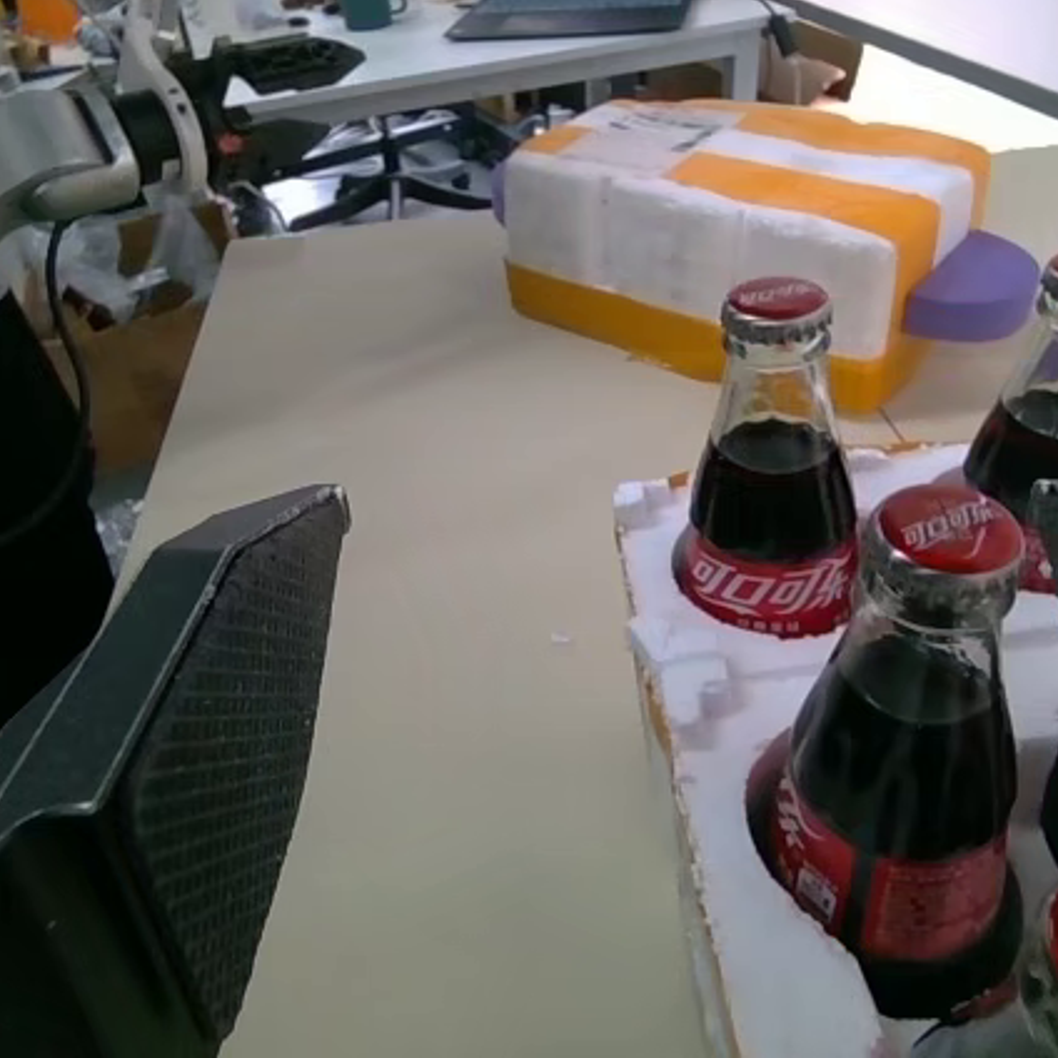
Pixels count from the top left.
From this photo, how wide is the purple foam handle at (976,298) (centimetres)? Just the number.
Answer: 5.2
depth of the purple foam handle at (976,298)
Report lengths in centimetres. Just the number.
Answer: 51.6
